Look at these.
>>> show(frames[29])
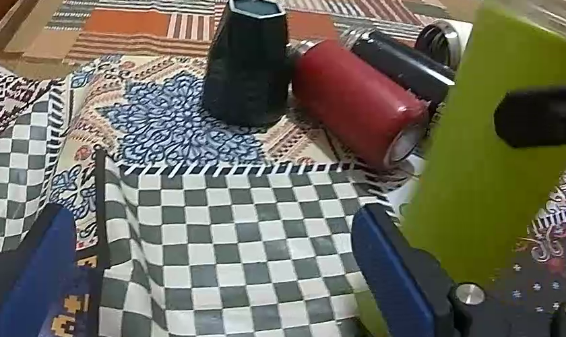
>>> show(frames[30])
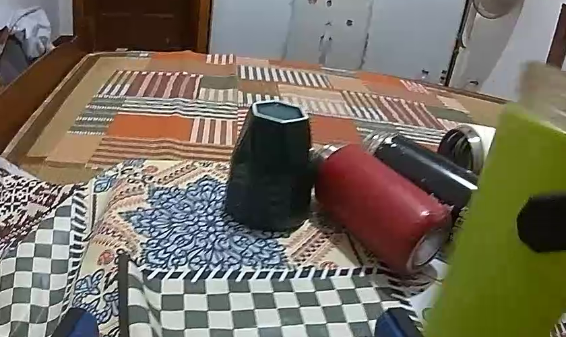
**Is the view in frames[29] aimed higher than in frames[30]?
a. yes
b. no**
b

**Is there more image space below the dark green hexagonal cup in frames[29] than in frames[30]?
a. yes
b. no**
a

